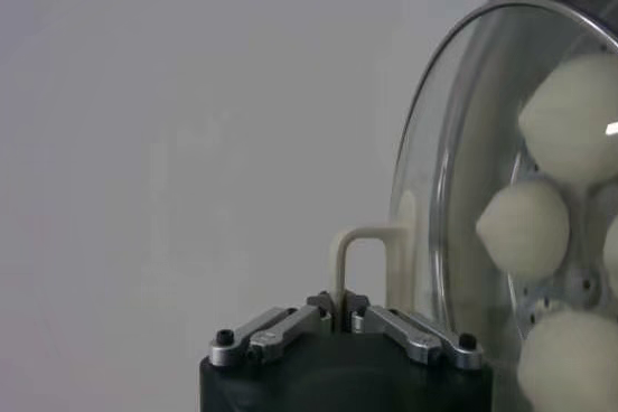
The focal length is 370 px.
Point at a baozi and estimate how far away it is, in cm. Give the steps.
Position in the image: (525, 226)
Endpoints: (489, 253), (567, 209)
Size in the image = √((567 − 489)² + (253 − 209)²) = 90 px
Real size ≈ 6.0 cm
Depth = focal length × real size ÷ size in the image = 370 × 6.0 ÷ 90 = 24.7 cm
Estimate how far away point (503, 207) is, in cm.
25.9
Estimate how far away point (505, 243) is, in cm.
25.5
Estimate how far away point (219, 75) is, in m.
0.52
